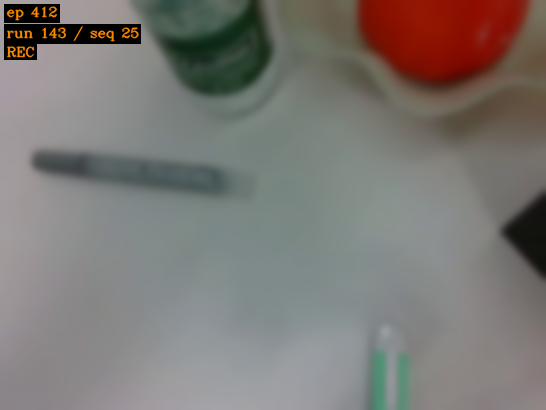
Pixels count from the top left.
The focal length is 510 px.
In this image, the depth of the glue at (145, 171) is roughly 29.4 cm.
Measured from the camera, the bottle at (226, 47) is 24.3 cm away.
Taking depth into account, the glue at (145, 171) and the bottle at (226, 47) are 9.1 cm apart.
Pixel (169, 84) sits 32.1 cm from the camera.
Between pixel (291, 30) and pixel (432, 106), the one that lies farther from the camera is pixel (291, 30).
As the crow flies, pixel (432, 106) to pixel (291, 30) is 10.5 cm.
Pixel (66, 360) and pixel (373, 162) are 19.6 cm apart.
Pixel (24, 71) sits 33.8 cm from the camera.
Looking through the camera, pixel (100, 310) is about 28.1 cm away.
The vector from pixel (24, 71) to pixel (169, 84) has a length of 9.9 cm.
